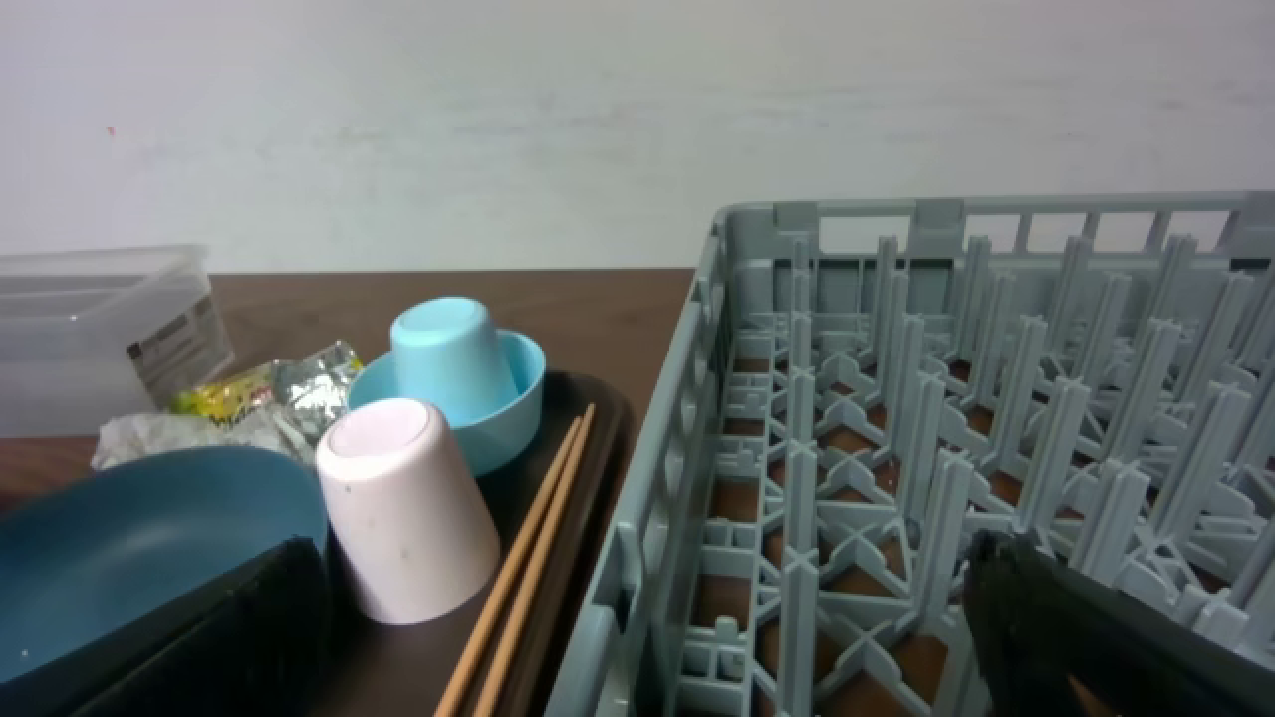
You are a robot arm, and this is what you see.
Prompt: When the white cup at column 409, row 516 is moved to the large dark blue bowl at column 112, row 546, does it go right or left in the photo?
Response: left

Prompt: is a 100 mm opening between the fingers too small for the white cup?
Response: no

